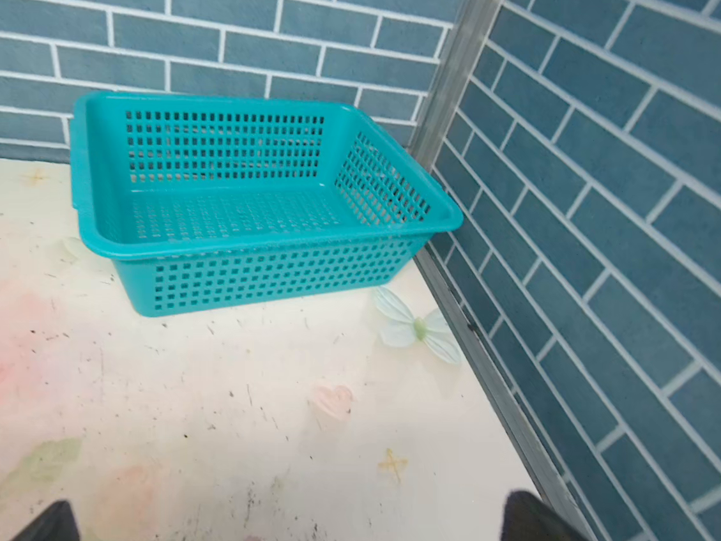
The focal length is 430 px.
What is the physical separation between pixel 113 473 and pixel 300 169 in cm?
42.4

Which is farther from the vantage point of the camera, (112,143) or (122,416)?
(112,143)

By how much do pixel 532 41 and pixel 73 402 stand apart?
1.784ft

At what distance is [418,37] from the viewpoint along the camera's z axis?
564mm

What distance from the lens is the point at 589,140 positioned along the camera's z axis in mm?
436

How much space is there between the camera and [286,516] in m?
0.299

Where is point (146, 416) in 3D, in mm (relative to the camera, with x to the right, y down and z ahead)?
(-165, 105, 307)

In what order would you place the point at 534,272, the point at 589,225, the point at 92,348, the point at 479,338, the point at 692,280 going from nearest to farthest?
the point at 92,348 → the point at 692,280 → the point at 589,225 → the point at 534,272 → the point at 479,338

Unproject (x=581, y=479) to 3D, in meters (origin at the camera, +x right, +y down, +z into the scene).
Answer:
(0.194, 0.177, 0.442)

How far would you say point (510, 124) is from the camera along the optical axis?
520mm

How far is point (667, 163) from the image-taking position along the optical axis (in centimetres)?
37.7

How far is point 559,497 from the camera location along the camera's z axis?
44.7 centimetres

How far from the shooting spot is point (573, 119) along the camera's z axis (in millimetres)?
451

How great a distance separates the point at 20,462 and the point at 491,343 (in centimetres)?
47.9

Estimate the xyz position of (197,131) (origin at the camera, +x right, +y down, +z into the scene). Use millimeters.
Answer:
(-197, -156, 489)

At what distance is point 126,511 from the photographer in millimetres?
260

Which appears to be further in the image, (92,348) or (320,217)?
(320,217)

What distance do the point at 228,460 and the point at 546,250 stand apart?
1.179 feet

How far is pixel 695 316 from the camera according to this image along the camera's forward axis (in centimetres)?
35.9

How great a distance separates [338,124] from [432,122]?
13.3cm

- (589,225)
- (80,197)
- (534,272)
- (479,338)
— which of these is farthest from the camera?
(479,338)

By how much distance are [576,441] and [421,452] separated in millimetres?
162
